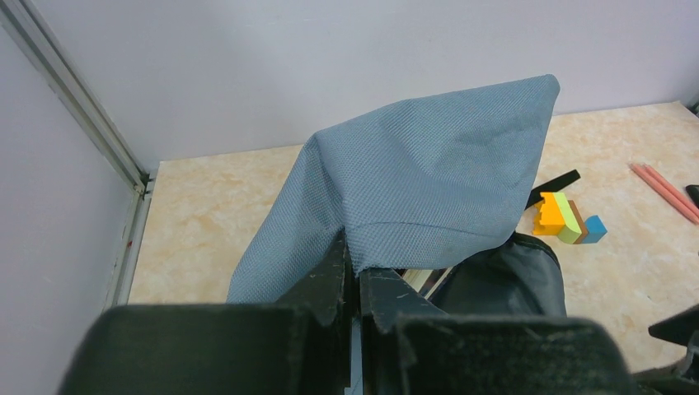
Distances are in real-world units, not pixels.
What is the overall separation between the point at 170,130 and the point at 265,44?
23.6 cm

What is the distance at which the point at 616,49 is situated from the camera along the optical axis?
65.3cm

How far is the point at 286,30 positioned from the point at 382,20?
0.15m

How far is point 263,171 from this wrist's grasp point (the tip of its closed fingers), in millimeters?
533

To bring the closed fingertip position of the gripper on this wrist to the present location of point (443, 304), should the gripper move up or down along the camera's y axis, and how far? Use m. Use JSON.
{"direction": "down", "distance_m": 0.107}

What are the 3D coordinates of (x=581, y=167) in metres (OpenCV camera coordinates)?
(0.420, -0.056, 0.656)

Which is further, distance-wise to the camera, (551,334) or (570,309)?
(570,309)

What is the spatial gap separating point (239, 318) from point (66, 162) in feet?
2.03

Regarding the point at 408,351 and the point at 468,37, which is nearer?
the point at 408,351

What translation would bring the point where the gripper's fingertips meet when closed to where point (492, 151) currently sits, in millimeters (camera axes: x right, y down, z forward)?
(68, -42, 27)

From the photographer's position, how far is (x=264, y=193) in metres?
0.62

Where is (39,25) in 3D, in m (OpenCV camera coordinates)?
(-0.411, -0.223, 0.458)

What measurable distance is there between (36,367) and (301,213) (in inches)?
18.64

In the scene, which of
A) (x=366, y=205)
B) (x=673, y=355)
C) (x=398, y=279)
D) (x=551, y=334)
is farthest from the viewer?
(x=673, y=355)

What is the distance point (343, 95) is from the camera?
62.6 cm

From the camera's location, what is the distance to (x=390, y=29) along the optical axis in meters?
0.55

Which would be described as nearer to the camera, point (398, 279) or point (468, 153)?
point (398, 279)

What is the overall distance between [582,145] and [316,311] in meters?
0.78

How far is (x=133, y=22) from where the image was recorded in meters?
0.48

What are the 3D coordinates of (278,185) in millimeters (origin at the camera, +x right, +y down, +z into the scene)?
(-136, -21, 629)

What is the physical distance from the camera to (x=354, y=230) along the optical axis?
0.400 ft

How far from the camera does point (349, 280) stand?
0.307ft

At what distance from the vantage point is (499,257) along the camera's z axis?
37.8 centimetres

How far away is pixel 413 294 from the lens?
0.09 m

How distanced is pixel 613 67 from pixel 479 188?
28.58 inches

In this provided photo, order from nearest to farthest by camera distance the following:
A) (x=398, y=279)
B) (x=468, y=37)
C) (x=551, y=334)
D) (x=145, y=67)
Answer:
(x=551, y=334), (x=398, y=279), (x=145, y=67), (x=468, y=37)

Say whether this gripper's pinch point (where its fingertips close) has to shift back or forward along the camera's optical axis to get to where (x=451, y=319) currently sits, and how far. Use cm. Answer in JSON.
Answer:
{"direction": "back", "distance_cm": 11.6}
